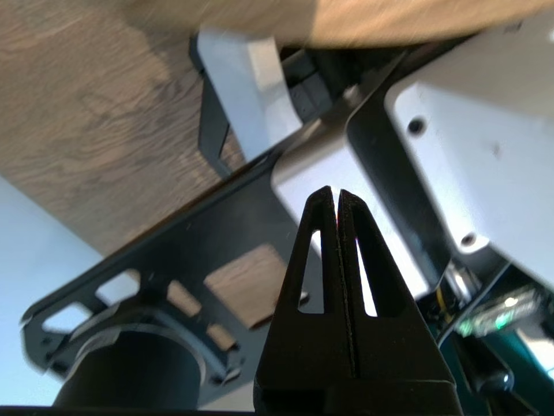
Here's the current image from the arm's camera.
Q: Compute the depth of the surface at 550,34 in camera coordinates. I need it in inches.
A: It's roughly 7 in from the lens.
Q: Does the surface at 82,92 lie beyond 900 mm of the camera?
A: No
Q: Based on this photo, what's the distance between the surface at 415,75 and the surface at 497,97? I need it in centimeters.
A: Looks like 8 cm.
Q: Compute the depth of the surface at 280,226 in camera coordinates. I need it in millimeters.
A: It's roughly 247 mm from the lens.
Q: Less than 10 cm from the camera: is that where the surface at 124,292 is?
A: No
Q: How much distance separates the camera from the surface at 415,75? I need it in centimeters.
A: I'd say 22 cm.
